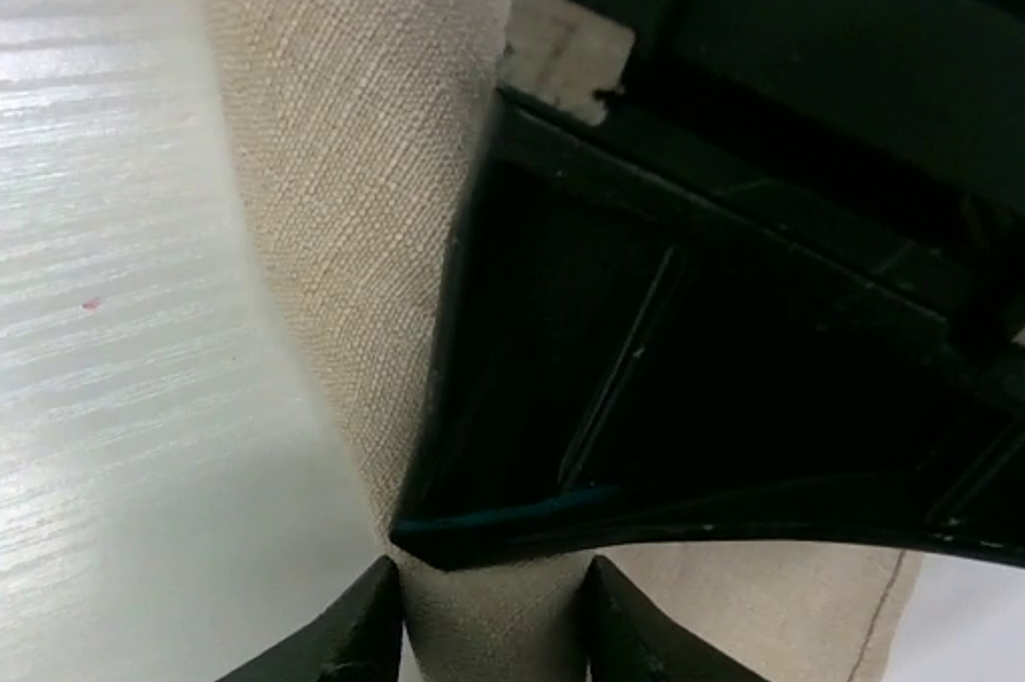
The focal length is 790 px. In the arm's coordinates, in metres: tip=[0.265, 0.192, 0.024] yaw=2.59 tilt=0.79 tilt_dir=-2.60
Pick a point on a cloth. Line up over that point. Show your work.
Cloth: at (357, 75)
Spot straight below the gripper: (489, 568)
Offset right in the picture ≈ -0.027 m
Offset up in the picture ≈ 0.080 m
Picture right, in the arm's axes = (cos(yaw), sin(yaw)) = (cos(2.59), sin(2.59)) = (-0.852, 0.524)
Picture up, in the arm's axes = (-sin(yaw), cos(yaw)) = (-0.524, -0.852)
Move = offset right × picture right + offset up × picture up = -0.027 × (-0.852, 0.524) + 0.080 × (-0.524, -0.852) = (-0.019, -0.082) m
Target = tip + move = (0.265, 0.192) + (-0.019, -0.082) = (0.246, 0.110) m
Length of the move = √((-0.019)² + (-0.082)²) = 0.084 m
Lined up already (within 0.02 m)? 0.084 ≥ 0.02, so no
